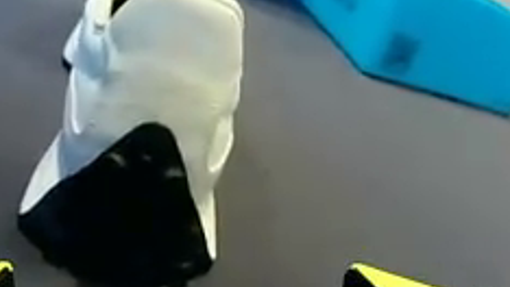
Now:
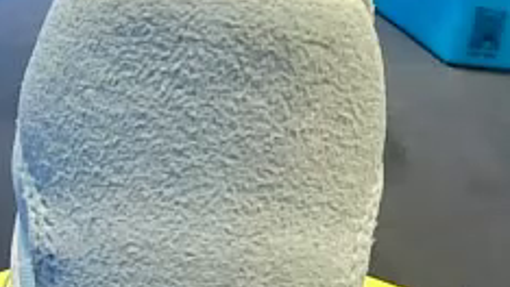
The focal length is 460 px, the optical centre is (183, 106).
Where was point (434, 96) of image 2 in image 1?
[345, 94]
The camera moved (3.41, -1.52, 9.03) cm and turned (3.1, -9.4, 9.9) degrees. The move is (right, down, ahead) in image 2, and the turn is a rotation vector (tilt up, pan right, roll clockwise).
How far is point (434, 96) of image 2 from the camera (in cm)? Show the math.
Match in image 1: (345, 94)
Lens distortion: too large to triangulate
Estimated depth ≈ 31.8 cm
